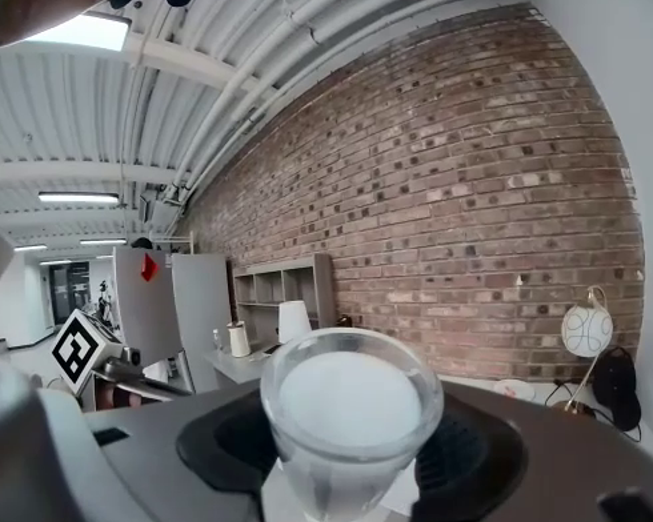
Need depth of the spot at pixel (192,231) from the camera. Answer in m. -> 2.95 m or so.
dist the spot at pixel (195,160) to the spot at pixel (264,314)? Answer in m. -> The distance is about 2.20 m.
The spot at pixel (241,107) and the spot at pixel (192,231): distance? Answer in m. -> Roughly 2.30 m.
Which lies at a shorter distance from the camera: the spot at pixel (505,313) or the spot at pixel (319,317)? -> The spot at pixel (505,313) is the nearer one.
